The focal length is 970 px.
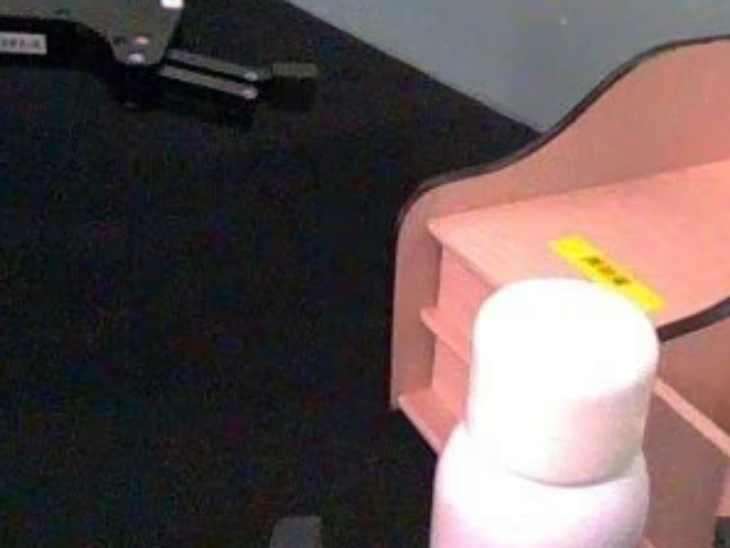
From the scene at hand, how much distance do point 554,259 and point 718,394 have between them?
0.071 meters

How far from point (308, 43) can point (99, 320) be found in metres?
0.401

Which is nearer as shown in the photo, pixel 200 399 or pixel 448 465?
pixel 448 465

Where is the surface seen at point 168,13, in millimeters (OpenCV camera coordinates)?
(-76, -102, 384)

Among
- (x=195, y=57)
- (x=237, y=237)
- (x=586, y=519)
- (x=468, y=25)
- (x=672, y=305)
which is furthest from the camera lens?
(x=468, y=25)

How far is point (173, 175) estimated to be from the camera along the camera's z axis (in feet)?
1.836

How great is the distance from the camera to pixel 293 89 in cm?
38.1

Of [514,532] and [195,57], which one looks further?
[195,57]

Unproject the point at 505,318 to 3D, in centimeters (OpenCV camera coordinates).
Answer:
(2.7, 0.8, 18.6)

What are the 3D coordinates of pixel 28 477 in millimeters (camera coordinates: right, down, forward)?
(-116, 71, 352)

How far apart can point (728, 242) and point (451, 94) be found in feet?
1.246

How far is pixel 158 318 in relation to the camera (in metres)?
0.437

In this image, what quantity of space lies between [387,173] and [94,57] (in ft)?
0.740

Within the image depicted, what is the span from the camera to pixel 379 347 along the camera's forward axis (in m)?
0.424

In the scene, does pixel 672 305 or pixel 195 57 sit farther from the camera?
pixel 195 57

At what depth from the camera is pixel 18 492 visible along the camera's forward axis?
347 mm

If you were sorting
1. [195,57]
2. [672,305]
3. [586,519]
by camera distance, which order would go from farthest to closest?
[195,57] > [672,305] > [586,519]

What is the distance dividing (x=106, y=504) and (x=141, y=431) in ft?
0.128

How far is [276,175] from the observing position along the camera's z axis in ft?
1.858

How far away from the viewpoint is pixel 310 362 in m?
0.414

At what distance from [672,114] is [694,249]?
6.9 cm

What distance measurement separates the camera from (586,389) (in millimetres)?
168

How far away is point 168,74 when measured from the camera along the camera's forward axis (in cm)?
37.0
